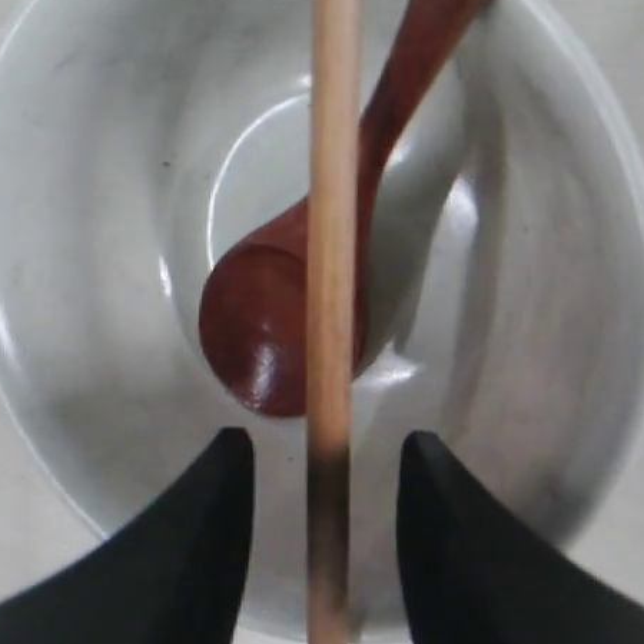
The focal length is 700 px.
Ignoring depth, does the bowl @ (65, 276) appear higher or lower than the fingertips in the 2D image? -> higher
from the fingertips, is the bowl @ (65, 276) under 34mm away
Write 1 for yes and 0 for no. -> 0
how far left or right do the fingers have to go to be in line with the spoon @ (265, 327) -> 10mm to the left
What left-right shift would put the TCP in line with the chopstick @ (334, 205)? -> 2mm to the right
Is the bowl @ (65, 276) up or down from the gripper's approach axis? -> up
